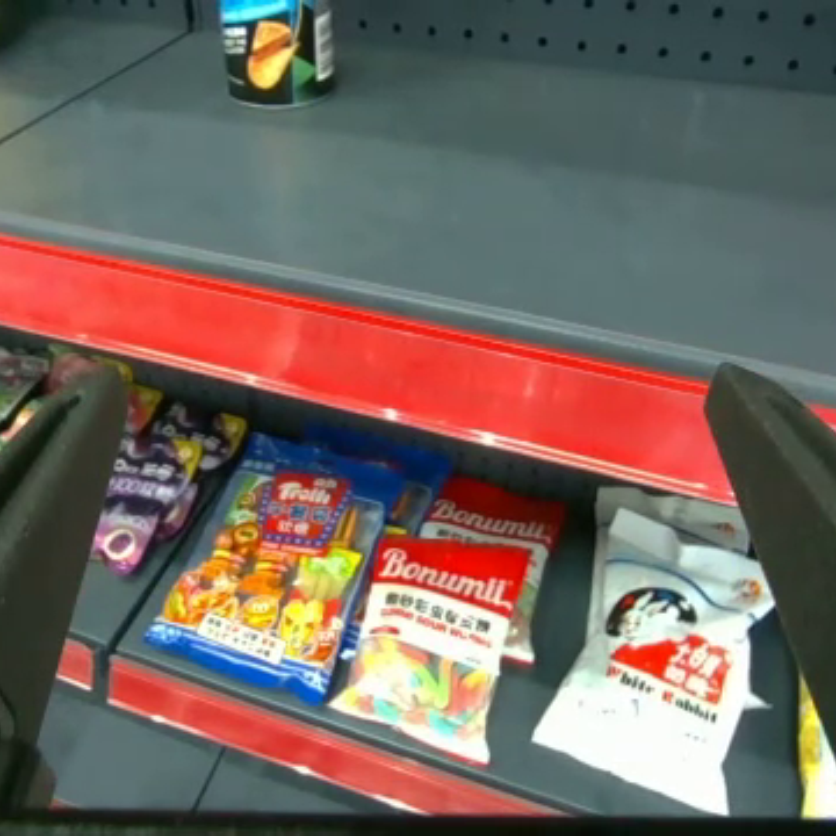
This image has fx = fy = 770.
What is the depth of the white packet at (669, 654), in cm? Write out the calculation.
Actual size ≈ 19.2 cm
Edges: (627, 779), (706, 546)
Apparent size = √((706 - 627)² + (779 - 546)²) = 246 px
Distance = focal length · actual size / apparent size = 770 · 19.2 / 246 = 60.1 cm
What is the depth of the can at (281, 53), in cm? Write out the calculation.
Actual size ≈ 5.9 cm
Edges: (226, 53), (333, 53)
Apparent size = 333 - 226 = 107 px
Distance = focal length · actual size / apparent size = 770 · 5.9 / 107 = 42.5 cm
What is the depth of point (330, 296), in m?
0.290
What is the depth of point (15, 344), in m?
0.922
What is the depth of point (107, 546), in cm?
69.9
